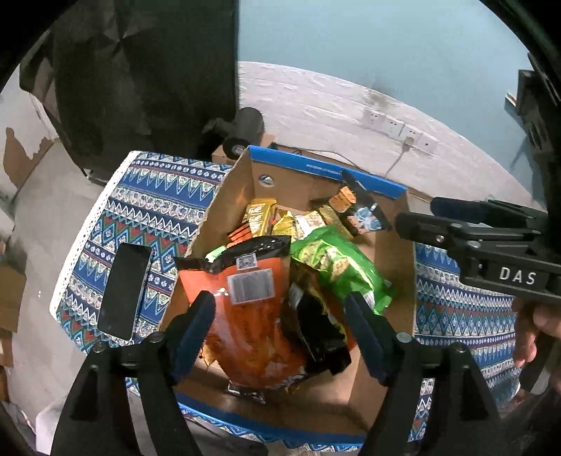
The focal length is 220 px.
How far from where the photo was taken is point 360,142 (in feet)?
2.605

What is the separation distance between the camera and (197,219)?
336 millimetres

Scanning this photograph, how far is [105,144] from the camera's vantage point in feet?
1.301

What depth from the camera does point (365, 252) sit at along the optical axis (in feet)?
1.061

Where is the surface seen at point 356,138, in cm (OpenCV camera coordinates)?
(31.8, -40.5, 78.4)

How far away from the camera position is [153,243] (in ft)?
1.027

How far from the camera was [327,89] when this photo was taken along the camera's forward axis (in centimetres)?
63.6

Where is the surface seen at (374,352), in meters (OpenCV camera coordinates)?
(0.039, 0.047, 0.072)

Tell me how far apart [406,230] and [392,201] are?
16.9 cm

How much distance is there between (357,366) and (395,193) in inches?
9.47

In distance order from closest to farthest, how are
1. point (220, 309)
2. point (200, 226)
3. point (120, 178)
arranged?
point (220, 309) → point (200, 226) → point (120, 178)

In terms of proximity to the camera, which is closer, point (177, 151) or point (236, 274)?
point (236, 274)

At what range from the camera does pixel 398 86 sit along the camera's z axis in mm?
526

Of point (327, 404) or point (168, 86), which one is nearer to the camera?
point (327, 404)

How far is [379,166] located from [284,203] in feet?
2.396

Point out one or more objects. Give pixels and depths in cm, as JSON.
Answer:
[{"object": "dark phone", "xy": [124, 286], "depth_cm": 26.7}, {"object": "black packet", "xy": [315, 326], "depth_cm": 17.5}, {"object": "orange bag", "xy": [252, 326], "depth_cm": 15.0}, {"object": "open cardboard box", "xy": [315, 179], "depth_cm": 28.6}, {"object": "green bag", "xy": [336, 262], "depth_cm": 20.7}]

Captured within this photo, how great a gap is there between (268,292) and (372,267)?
0.369ft

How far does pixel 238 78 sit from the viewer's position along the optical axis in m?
0.668
